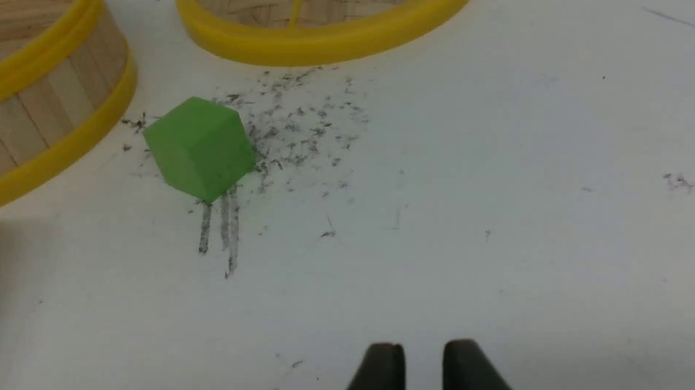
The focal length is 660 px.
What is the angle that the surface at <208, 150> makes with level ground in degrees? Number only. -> 87
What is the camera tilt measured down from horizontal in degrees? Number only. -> 40
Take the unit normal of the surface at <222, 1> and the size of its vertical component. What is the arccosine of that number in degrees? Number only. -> 16
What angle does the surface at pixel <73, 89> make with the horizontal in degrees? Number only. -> 89
